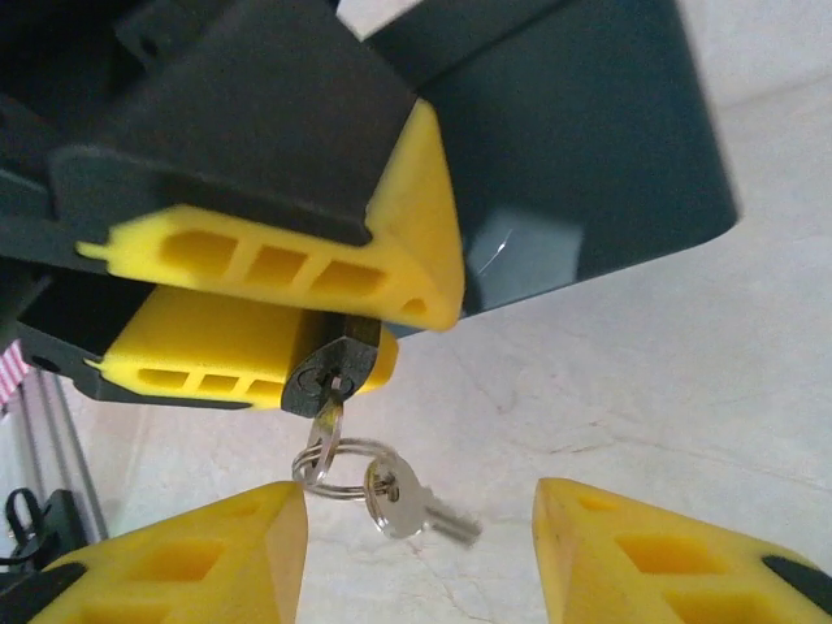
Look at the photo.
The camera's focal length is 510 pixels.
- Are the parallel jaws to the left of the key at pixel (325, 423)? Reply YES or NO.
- NO
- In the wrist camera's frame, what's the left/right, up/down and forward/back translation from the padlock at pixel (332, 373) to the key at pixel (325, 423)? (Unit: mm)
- 2 mm to the left, 11 mm down and 4 mm forward
